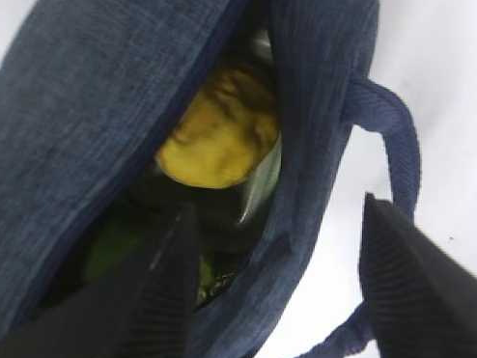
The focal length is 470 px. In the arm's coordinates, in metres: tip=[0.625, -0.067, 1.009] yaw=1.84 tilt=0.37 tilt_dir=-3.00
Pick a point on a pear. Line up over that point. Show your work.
Pear: at (221, 139)
Going straight down, the gripper lands at: (260, 154)
Offset right in the image ≈ -0.021 m
Offset up in the image ≈ 0.019 m
Image right, in the arm's axes = (cos(yaw), sin(yaw)) = (cos(1.84), sin(1.84)) = (-0.266, 0.964)
Image up, in the arm's axes = (-sin(yaw), cos(yaw)) = (-0.964, -0.266)
Move = offset right × image right + offset up × image up = -0.021 × (-0.266, 0.964) + 0.019 × (-0.964, -0.266) = (-0.013, -0.025) m
Goal = tip + move = (0.625, -0.067) + (-0.013, -0.025) = (0.612, -0.092) m
Distance to move = √((-0.013)² + (-0.025)²) = 0.028 m
Lined up before the move (within 0.02 m)? 0.028 ≥ 0.02, so no
